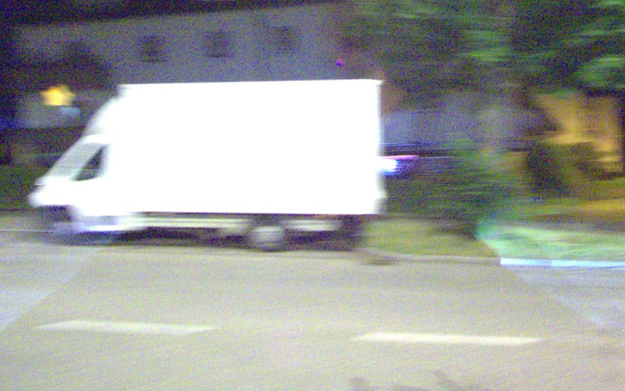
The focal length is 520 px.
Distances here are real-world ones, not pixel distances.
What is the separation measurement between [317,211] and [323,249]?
678mm

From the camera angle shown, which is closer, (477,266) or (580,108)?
(477,266)

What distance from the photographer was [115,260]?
332 inches

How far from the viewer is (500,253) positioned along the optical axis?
9.06 m

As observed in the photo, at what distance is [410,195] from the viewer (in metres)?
14.5

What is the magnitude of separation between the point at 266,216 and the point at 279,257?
980 millimetres

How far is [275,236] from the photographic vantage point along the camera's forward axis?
31.6ft

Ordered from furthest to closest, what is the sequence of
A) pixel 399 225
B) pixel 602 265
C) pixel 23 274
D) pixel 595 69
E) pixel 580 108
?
pixel 580 108
pixel 399 225
pixel 595 69
pixel 602 265
pixel 23 274

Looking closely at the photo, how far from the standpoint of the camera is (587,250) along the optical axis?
9.05 meters

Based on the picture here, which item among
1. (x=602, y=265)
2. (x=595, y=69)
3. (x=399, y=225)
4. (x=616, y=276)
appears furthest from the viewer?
(x=399, y=225)

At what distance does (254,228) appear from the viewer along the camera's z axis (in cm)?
963

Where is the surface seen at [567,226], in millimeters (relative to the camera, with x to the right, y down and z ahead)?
(6076, 709, 12708)

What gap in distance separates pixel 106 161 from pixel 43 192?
1.42 meters

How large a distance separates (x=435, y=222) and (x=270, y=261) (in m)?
5.03

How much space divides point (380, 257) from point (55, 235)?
6245 mm

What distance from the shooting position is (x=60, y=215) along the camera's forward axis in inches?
393

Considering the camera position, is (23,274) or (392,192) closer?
(23,274)

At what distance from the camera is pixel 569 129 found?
4035cm

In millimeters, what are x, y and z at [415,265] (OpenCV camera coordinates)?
(1613, 1056, 8313)

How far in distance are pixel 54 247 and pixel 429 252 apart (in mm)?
6853

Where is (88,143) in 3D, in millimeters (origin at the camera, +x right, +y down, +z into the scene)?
(-4355, -963, 9932)

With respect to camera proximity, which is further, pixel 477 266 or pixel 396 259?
pixel 396 259

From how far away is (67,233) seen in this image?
10070 mm
